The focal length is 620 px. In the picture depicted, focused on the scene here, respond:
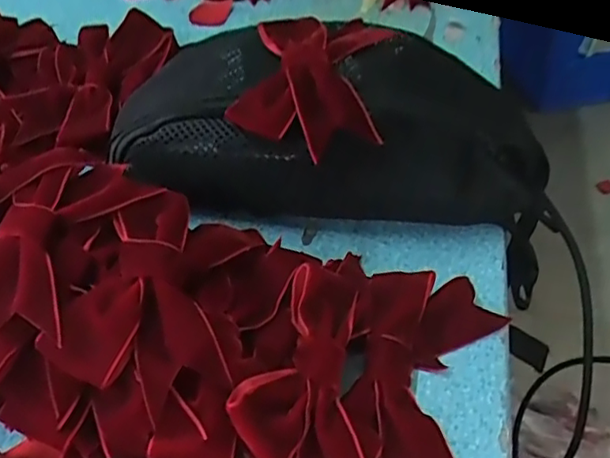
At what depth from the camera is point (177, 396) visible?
28.5 centimetres

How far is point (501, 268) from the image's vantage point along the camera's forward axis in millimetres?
380

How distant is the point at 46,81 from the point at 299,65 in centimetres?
22.8

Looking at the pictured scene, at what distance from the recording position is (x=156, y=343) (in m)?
0.287

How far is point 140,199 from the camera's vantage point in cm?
33.2

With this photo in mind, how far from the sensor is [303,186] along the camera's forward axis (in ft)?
1.253

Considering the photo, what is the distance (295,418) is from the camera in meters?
0.296

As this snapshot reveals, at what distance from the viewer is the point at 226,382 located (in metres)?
0.291

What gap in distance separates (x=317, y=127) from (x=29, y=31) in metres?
0.292

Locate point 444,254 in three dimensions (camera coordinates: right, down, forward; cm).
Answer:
(8.8, 1.6, 39.2)

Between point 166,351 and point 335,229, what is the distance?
0.154 m

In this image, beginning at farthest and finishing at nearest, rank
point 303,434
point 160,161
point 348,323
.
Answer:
point 160,161 → point 348,323 → point 303,434

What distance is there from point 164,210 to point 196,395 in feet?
0.327

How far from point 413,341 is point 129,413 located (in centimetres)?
15.3

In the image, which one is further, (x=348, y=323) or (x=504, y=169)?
(x=504, y=169)

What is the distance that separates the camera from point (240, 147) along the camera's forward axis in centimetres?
36.5

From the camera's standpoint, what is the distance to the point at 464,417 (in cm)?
33.0

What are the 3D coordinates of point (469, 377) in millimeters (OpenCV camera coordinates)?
(90, 82, 342)

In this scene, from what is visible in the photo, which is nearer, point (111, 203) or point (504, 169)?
point (111, 203)

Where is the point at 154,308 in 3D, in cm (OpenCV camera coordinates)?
(-7.0, 3.7, 29.1)

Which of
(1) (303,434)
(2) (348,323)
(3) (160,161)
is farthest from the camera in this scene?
(3) (160,161)

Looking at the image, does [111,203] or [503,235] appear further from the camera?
[503,235]

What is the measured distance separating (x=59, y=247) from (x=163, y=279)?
2.27 inches
